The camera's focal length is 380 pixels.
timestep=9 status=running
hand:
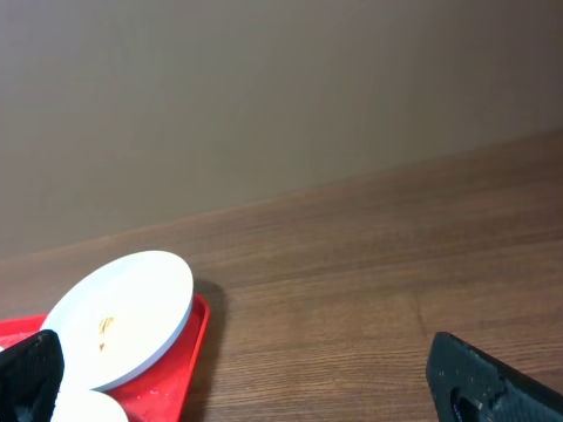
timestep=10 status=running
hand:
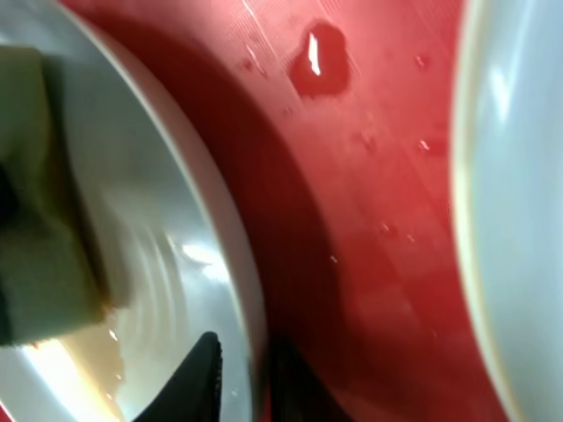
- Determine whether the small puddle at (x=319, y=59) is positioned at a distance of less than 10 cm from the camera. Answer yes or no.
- yes
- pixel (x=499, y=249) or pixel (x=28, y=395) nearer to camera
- pixel (x=499, y=249)
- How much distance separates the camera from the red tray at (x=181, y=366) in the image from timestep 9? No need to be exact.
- 34 cm
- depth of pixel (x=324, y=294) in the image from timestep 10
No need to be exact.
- 9 cm
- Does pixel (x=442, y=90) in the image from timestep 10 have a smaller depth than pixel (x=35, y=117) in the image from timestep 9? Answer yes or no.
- yes
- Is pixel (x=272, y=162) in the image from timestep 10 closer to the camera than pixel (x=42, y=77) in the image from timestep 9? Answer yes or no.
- yes
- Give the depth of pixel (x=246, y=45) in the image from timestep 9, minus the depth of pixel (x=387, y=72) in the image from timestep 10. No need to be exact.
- 46 cm
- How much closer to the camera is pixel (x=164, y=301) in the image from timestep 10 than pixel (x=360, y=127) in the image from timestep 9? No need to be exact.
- 48 cm
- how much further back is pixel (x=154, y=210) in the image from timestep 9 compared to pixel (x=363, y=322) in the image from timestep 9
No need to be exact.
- 31 cm
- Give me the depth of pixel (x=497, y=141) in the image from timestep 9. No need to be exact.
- 60 cm
